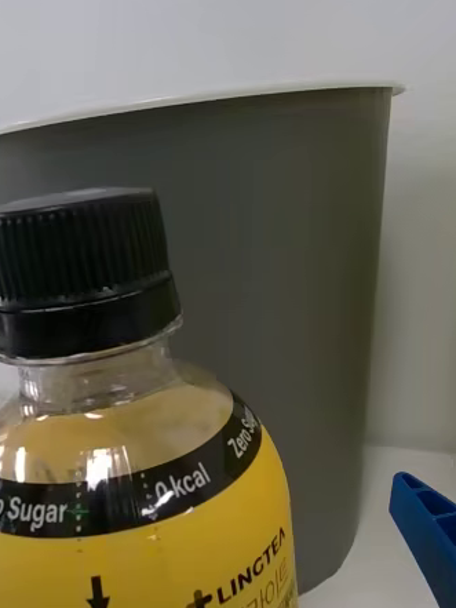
### how far is pixel (x=83, y=565) from pixel (x=292, y=288) in real life
15.0 cm

### How much distance separates the camera from pixel (x=0, y=105)?
41.1 cm

### Pixel (x=292, y=288) — depth?
20.7 cm

### What's the range from the camera to pixel (x=216, y=73)?
35.1 cm

